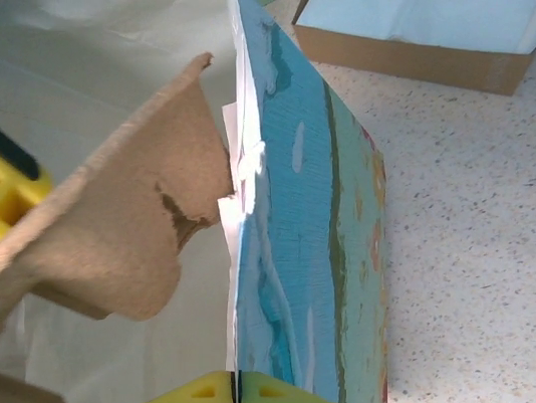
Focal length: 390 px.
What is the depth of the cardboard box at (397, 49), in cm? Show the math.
Physical size ≈ 20.4 cm
Edge pixels: (294, 27), (523, 76)
Size in the image = √((523 − 294)² + (76 − 27)²) = 234 px
Depth = focal length × physical size / size in the image = 390 × 20.4 / 234 = 34.0 cm
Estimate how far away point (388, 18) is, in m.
0.354
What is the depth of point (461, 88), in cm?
36.3
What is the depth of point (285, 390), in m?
0.079
